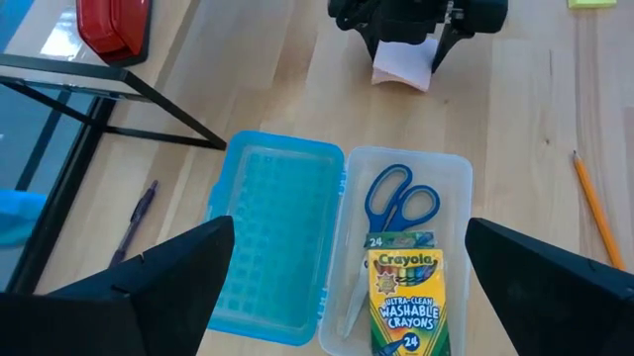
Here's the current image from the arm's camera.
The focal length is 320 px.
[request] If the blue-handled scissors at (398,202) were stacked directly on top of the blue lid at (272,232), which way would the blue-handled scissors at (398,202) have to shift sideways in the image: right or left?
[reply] Left.
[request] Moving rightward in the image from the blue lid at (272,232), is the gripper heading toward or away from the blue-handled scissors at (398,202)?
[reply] Toward.
